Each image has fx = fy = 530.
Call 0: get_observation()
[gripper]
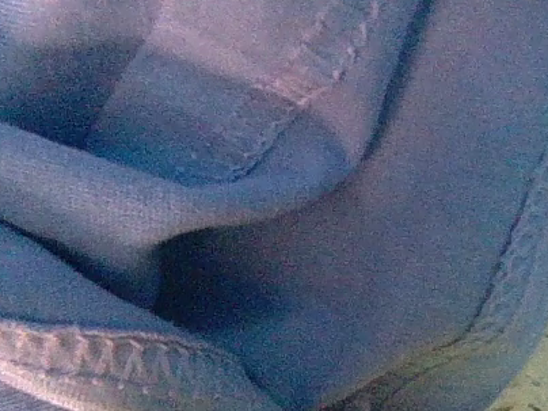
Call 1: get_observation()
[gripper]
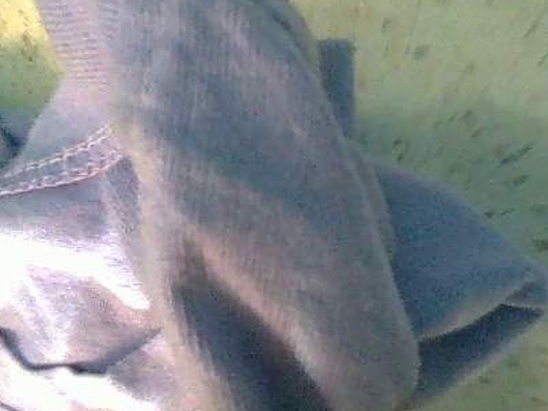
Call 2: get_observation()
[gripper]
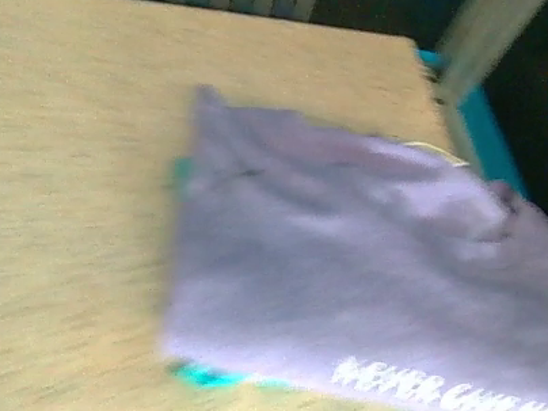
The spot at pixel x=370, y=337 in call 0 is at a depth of 7.8cm.
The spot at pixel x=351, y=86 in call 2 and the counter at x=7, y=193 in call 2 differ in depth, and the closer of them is the counter at x=7, y=193 in call 2.
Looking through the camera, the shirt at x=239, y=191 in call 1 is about 7.0cm away.
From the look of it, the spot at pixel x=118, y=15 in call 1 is 7.7cm from the camera.
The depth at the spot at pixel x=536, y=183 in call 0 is 7.0cm.
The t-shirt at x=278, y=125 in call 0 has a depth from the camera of 7.3cm.
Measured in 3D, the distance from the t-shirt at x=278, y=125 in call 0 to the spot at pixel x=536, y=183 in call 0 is 3.6cm.
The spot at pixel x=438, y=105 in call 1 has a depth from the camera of 12.4cm.
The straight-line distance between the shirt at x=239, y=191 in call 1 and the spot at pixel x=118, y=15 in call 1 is 3.0cm.
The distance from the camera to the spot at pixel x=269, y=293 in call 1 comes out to 6.9cm.
